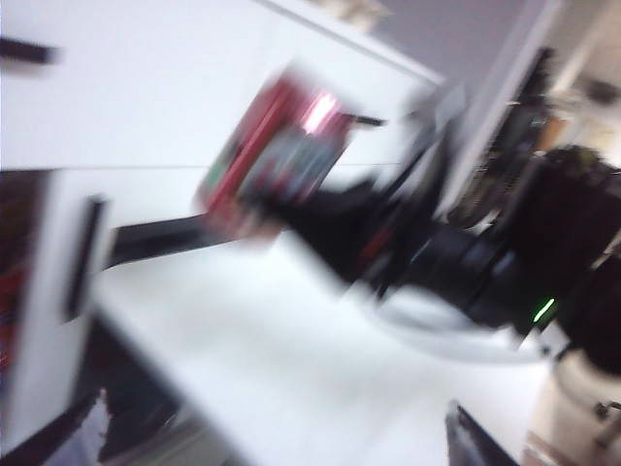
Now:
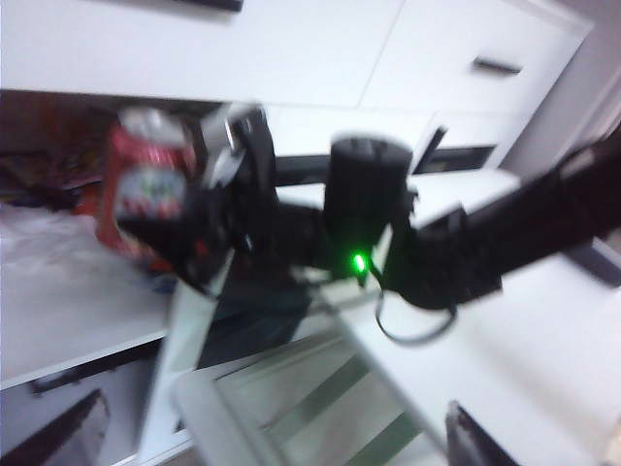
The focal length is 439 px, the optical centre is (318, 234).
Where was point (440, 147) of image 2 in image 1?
hidden
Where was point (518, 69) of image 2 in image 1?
[379, 120]
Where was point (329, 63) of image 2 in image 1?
[184, 120]
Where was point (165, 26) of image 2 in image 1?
out of view
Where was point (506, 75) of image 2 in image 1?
[370, 126]
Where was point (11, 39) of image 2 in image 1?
out of view
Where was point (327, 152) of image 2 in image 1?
[189, 214]
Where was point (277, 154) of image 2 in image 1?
[128, 223]
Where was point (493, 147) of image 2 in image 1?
hidden
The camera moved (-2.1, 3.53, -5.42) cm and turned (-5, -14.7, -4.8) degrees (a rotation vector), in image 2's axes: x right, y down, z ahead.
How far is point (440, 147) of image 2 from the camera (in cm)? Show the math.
In image 1: hidden, so can't triangulate
Depth ≈ 82.1 cm
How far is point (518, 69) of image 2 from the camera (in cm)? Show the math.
In image 1: (379, 120)
Lens distortion: small
Without the rotation = (379, 120) rotated by (5, 14.7, 4.8) degrees = (517, 78)
Disparity in y = 78 - 69 = 9 px, too small to triangulate
Depth ≈ 77.1 cm
